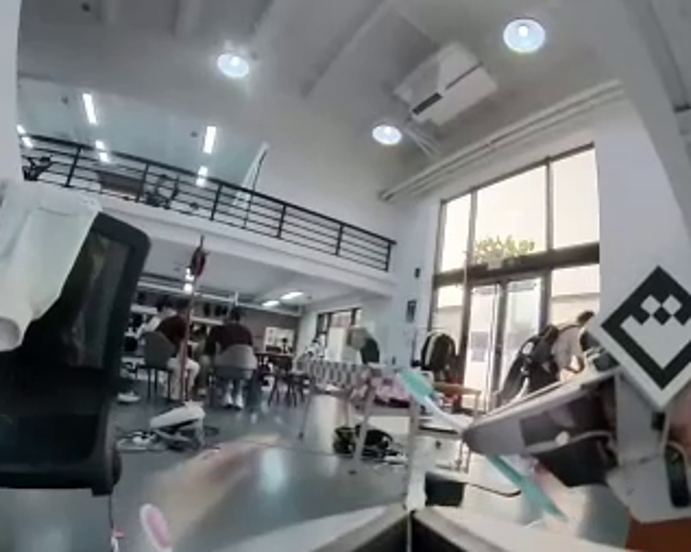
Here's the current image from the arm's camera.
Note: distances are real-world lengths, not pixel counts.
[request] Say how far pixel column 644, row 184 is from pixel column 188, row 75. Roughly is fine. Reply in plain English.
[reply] The distance separating pixel column 644, row 184 and pixel column 188, row 75 is roughly 22ft.
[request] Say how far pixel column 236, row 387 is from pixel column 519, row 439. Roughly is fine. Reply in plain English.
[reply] The distance separating pixel column 236, row 387 and pixel column 519, row 439 is roughly 13ft.
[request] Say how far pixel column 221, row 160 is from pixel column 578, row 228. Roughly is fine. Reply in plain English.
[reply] The distance separating pixel column 221, row 160 and pixel column 578, row 228 is roughly 19ft.
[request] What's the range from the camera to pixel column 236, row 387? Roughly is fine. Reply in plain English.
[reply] The camera sees pixel column 236, row 387 at a depth of 12ft.
